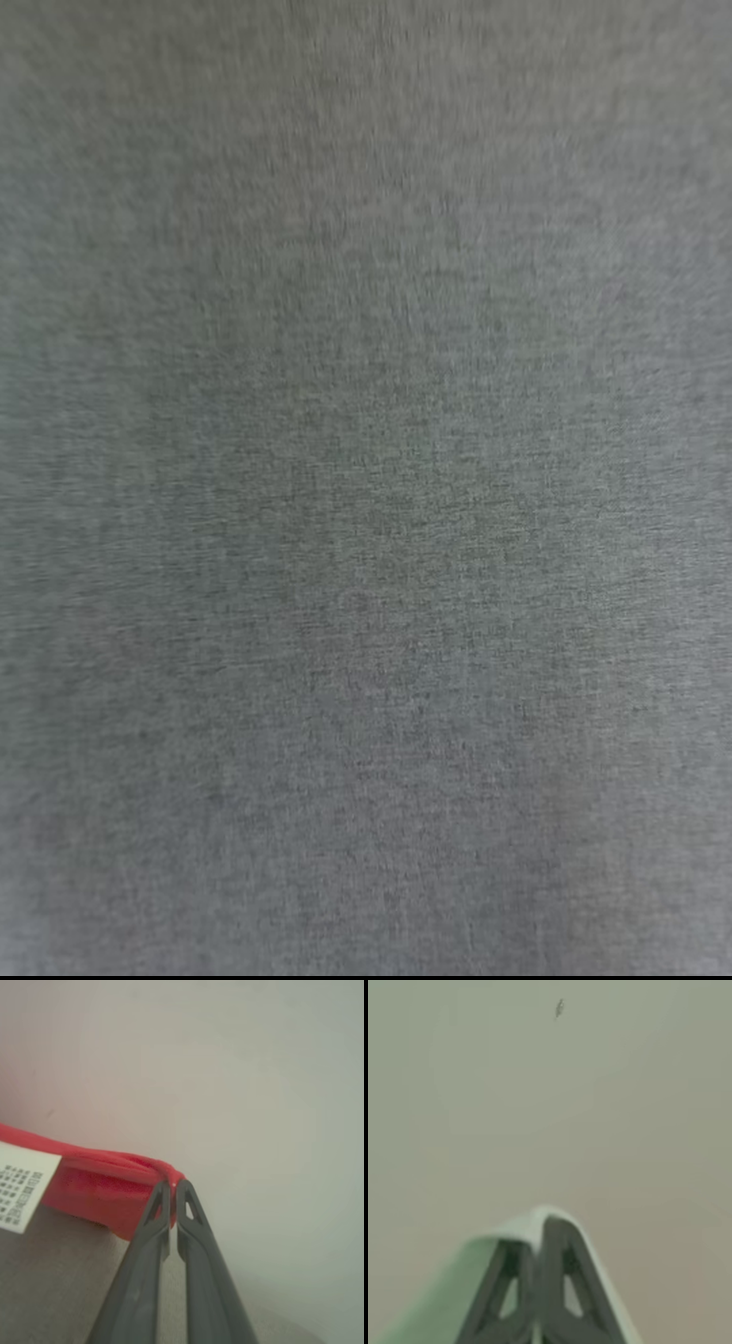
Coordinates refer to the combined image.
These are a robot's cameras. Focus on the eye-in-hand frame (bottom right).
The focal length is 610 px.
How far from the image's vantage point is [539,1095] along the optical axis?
340 millimetres

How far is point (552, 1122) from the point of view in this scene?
0.345 meters

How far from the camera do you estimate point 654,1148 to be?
1.202 ft

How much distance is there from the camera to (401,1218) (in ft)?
1.070

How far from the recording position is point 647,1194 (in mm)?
370

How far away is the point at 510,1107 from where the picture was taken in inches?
13.21

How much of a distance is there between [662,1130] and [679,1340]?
0.466ft

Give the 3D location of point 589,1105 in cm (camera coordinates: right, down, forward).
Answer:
(2.3, -3.2, 35.0)

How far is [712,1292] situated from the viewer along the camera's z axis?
39.7 centimetres

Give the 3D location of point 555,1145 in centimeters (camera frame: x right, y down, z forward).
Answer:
(0.4, -0.9, 34.7)

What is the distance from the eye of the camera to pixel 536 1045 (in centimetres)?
33.5

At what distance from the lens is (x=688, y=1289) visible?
0.390 meters

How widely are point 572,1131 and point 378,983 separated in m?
0.128

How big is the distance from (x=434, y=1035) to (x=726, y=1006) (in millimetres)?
172

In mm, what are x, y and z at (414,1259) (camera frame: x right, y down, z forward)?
(-75, 55, 332)
